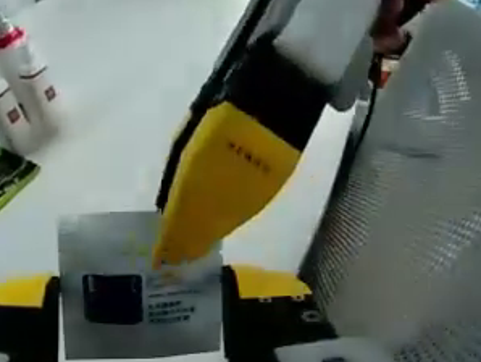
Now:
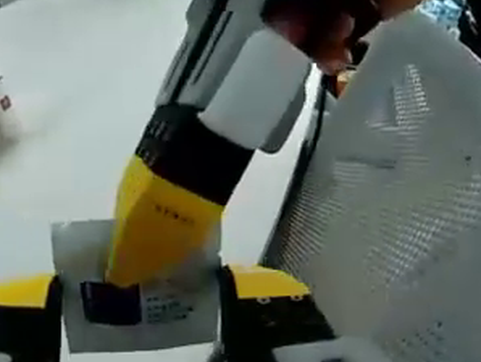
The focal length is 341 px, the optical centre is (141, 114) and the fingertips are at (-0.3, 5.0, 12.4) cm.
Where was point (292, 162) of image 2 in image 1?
[339, 155]
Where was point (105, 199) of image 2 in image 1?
[151, 189]
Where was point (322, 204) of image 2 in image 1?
[367, 194]
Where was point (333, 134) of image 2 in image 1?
[378, 126]
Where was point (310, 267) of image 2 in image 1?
[356, 258]
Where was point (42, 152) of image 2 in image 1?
[88, 143]
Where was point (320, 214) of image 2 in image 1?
[366, 204]
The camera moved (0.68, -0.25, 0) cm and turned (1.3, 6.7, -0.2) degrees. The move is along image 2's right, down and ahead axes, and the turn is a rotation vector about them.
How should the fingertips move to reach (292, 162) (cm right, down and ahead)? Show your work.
Match in image 1: (339, 155)
Lens distortion: too large to triangulate
Estimated depth ≈ 28.9 cm
Right of the camera ≈ 13.9 cm
Down from the camera ≈ 4.3 cm
Offset = (right, down, depth) − fingertips = (13.9, 4.3, 28.9) − (-0.3, 5.0, 12.4) = (14.2, -0.7, 16.5) cm
Is that point where the fingertips would close? no
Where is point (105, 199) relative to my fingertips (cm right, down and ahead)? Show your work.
Match in image 1: (151, 189)
Lens distortion: small
Without the rotation = (151, 189) rotated by (-1.3, -6.7, 0.2) degrees = (111, 197)
Shift in x = 111 − 105 = 6 px, too small to triangulate
Estimated depth ≈ 29.3 cm
Right of the camera = (x − centre x) × depth ÷ focal length = (105 − 141) × 29.3 ÷ 341 = -3.1 cm
Down from the camera = (y − centre y) × depth ÷ focal length = (199 − 114) × 29.3 ÷ 341 = 7.3 cm
Offset = (right, down, depth) − fingertips = (-3.1, 7.3, 29.3) − (-0.3, 5.0, 12.4) = (-2.8, 2.3, 16.9) cm
Is that point where the fingertips would close? no
